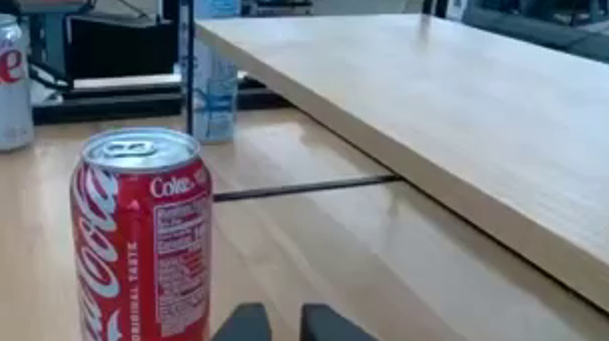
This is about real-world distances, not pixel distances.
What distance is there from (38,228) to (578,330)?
1.213 feet

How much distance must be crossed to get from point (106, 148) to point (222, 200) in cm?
27.0

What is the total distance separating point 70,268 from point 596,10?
381.3 cm

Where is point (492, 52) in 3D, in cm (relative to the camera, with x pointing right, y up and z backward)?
(11.2, 7.0, -41.9)

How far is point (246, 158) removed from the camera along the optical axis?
630 mm

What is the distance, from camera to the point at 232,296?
403 mm

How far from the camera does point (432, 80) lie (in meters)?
0.339

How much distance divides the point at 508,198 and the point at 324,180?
0.395 m

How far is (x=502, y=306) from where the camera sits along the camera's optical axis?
16.62 inches

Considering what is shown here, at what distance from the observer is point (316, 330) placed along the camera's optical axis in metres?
0.094

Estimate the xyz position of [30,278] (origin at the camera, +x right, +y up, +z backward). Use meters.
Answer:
(-0.177, -0.069, -0.397)

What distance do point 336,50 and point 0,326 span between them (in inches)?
10.02

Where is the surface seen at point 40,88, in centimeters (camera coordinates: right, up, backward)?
(-30.6, 9.6, -72.8)

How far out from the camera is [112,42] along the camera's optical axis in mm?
2953

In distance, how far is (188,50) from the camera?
2.067 feet

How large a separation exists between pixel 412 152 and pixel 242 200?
313 millimetres

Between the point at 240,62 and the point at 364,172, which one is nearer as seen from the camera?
the point at 240,62

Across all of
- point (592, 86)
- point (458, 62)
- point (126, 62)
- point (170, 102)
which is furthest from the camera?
point (126, 62)

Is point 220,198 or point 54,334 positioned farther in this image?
point 220,198

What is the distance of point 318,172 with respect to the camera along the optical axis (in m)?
0.611

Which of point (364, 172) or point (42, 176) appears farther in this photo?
point (364, 172)

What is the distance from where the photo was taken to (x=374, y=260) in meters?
0.463

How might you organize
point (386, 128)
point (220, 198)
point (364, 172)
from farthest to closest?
point (364, 172), point (220, 198), point (386, 128)
